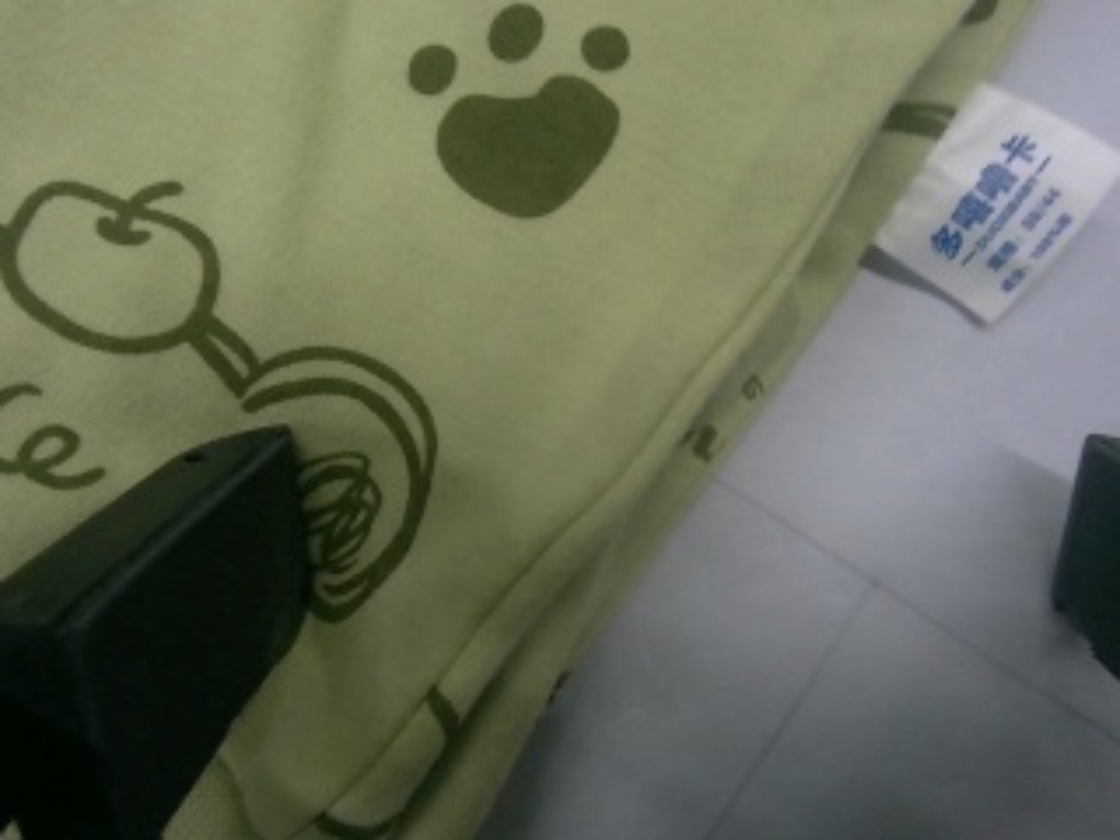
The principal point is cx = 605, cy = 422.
**Question:** Give the position of the white care label in the camera frame (x right, y down, z forward), in centimetres.
**Answer:** (5.5, -3.2, 10.0)

